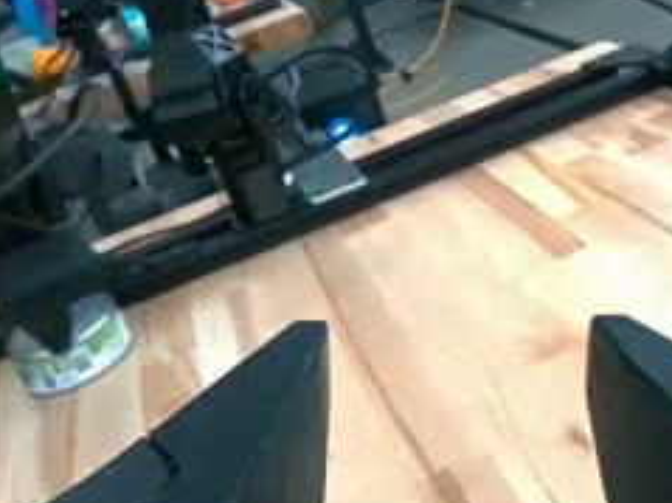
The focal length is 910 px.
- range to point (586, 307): 53 cm.
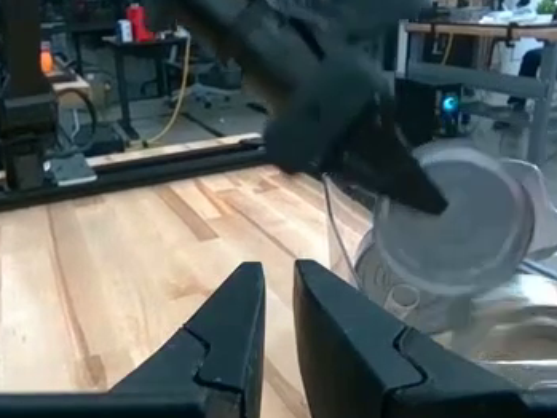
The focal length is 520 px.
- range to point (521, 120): 363 cm.
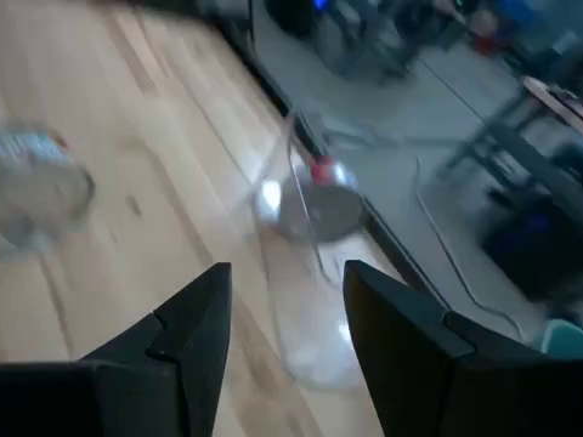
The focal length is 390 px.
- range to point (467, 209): 302 cm.
